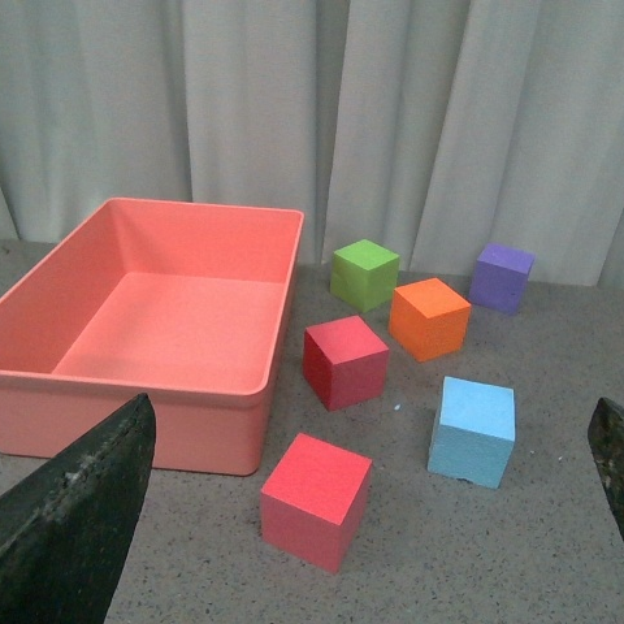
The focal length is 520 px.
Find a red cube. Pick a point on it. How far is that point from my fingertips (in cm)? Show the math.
Where the fingertips would meet: pixel (372, 414), depth ≈ 10.2 cm
Red cube: pixel (313, 494), depth ≈ 34.3 cm
Forward = object depth - fingertip depth = 34.3 - 10.2 = 24.1 cm
Right of the fingertips ≈ -1.4 cm
Down from the fingertips ≈ 9.7 cm
Straight-line distance = √(forward² + right² + down²) = √(24.1² + (-1.4)² + 9.7²) = 26.0 cm
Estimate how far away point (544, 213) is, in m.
0.678
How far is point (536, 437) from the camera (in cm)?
47.9
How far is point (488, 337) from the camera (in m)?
0.610
